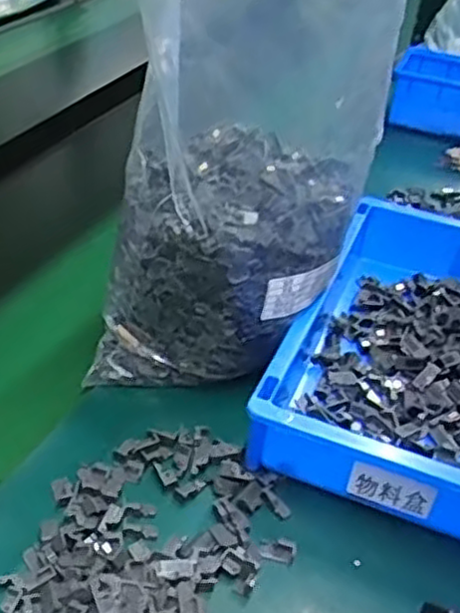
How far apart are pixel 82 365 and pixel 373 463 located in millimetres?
251

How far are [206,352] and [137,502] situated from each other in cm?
11.8

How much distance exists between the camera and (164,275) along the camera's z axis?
0.48 m

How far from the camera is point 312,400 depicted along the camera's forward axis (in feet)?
1.73

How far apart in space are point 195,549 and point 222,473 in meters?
0.07

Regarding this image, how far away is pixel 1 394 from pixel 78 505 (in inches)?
5.84

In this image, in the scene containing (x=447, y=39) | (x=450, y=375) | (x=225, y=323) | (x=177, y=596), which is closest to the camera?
(x=177, y=596)

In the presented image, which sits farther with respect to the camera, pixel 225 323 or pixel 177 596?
pixel 225 323

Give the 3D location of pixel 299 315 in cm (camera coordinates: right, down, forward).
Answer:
(4.8, 0.7, 51.6)

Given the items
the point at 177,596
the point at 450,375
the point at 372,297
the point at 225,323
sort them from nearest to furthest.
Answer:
the point at 177,596, the point at 225,323, the point at 450,375, the point at 372,297

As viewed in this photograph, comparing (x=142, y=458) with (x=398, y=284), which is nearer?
(x=142, y=458)

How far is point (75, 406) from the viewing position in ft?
1.73

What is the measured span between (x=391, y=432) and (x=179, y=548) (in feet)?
0.56

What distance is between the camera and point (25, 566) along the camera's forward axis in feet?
1.34

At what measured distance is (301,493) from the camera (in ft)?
1.55

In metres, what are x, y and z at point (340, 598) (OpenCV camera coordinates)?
(0.064, 0.171, 0.422)

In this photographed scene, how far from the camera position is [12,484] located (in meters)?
0.46

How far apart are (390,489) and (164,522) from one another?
0.14 m

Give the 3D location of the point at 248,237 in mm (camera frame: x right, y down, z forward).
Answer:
(11, -42, 458)

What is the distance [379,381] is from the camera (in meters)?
0.55

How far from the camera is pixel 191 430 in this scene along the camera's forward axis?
50.5 cm

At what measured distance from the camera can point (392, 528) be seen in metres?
0.46

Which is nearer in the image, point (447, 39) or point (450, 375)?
point (450, 375)
